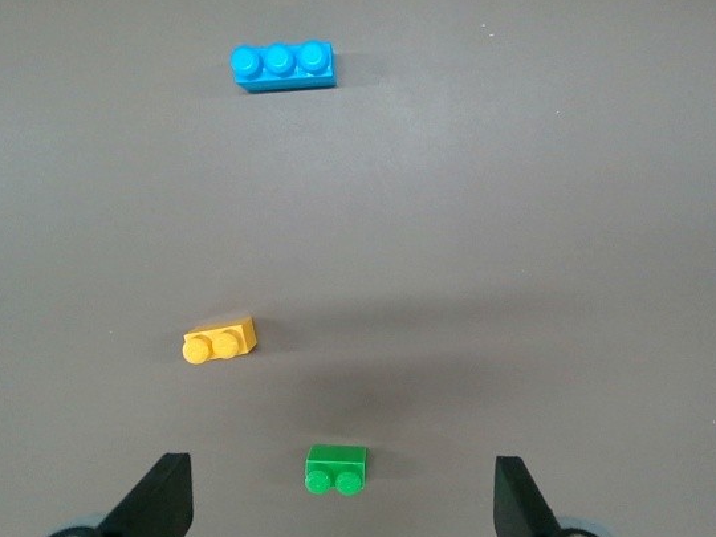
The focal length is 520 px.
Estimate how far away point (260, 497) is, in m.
0.591
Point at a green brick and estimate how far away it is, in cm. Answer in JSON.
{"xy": [334, 466], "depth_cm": 54.2}
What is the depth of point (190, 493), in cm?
20.6
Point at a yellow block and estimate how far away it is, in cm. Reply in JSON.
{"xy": [231, 340], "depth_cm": 51.7}
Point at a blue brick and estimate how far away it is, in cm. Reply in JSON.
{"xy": [277, 68], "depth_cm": 48.2}
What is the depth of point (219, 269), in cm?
55.4
